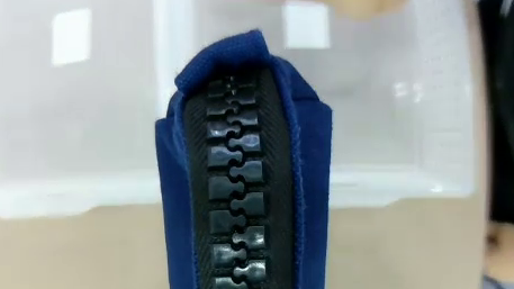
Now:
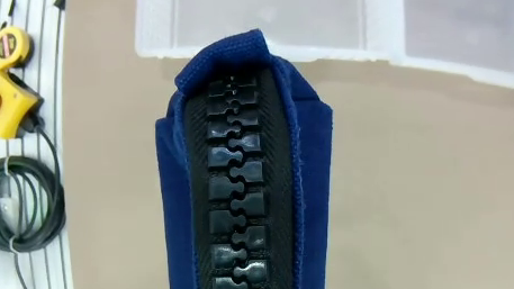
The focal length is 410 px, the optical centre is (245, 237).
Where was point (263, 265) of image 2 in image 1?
moved
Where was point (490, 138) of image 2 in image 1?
[344, 246]
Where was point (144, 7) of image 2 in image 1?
out of view
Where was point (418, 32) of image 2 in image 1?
hidden
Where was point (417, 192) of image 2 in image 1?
out of view
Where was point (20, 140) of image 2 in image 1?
out of view
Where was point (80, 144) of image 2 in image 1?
out of view
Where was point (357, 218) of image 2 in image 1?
out of view
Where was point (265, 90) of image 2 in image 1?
on the gripper
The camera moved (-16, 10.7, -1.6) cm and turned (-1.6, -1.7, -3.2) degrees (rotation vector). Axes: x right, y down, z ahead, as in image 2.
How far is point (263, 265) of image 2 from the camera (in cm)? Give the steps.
Same point in image 1: it moved, so can't triangulate
Depth: about 9.6 cm
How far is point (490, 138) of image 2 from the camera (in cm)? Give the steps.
Same point in image 1: (344, 246)
Lens distortion: too large to triangulate
Depth: about 36.8 cm
